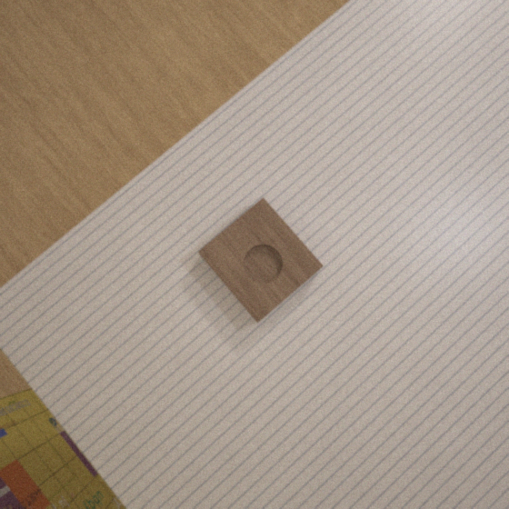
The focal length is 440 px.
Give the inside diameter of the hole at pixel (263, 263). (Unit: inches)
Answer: 1.5
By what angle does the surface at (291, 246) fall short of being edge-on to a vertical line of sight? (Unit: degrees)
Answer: 90
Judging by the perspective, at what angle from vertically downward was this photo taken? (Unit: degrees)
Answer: 8
